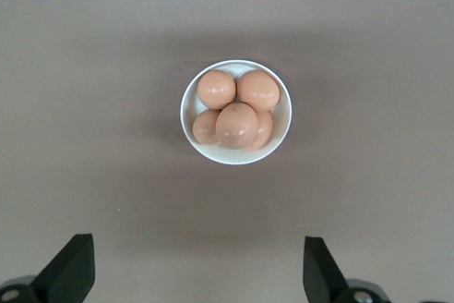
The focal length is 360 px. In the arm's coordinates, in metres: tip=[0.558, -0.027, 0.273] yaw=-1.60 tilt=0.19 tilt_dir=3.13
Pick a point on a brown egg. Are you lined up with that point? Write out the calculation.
Brown egg: at (236, 127)
Where the gripper would land: (212, 106)
Error right in the picture ≈ 0.026 m
Error up in the picture ≈ -0.017 m
Picture right, in the arm's axes = (cos(yaw), sin(yaw)) = (cos(-1.60), sin(-1.60)) = (-0.029, -1.000)
Picture up, in the arm's axes = (-sin(yaw), cos(yaw)) = (1.000, -0.029)
Move = error right * picture right + error up * picture up = 0.026 * (-0.029, -1.000) + (-0.017) * (1.000, -0.029) = (-0.018, -0.026) m
New position = tip + move = (0.558, -0.027) + (-0.018, -0.026) = (0.540, -0.053) m
Distance to move = sqrt((-0.018)^2 + (-0.026)^2) = 0.032 m
Lined up (within 0.02 m)? 0.032 >= 0.02, so no
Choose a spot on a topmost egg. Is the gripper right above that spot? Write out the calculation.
Topmost egg: at (216, 89)
Where the gripper would land: (212, 106)
Error right in the picture ≈ 0.005 m
Error up in the picture ≈ 0.019 m
Picture right, in the arm's axes = (cos(yaw), sin(yaw)) = (cos(-1.60), sin(-1.60)) = (-0.029, -1.000)
Picture up, in the arm's axes = (-sin(yaw), cos(yaw)) = (1.000, -0.029)
Move = error right * picture right + error up * picture up = 0.005 * (-0.029, -1.000) + 0.019 * (1.000, -0.029) = (0.019, -0.006) m
New position = tip + move = (0.558, -0.027) + (0.019, -0.006) = (0.577, -0.033) m
Distance to move = sqrt(0.019^2 + (-0.006)^2) = 0.01992 m
Lined up (within 0.02 m)? 0.01992 < 0.02, so yes
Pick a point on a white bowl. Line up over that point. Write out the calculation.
White bowl: at (191, 107)
Where the gripper would land: (212, 106)
Error right in the picture ≈ -0.024 m
Error up in the picture ≈ -0.008 m
Picture right, in the arm's axes = (cos(yaw), sin(yaw)) = (cos(-1.60), sin(-1.60)) = (-0.029, -1.000)
Picture up, in the arm's axes = (-sin(yaw), cos(yaw)) = (1.000, -0.029)
Move = error right * picture right + error up * picture up = -0.024 * (-0.029, -1.000) + (-0.008) * (1.000, -0.029) = (-0.007, 0.024) m
New position = tip + move = (0.558, -0.027) + (-0.007, 0.024) = (0.551, -0.003) m
Distance to move = sqrt((-0.007)^2 + 0.024^2) = 0.025 m
Lined up already (within 0.02 m)? 0.025 >= 0.02, so no
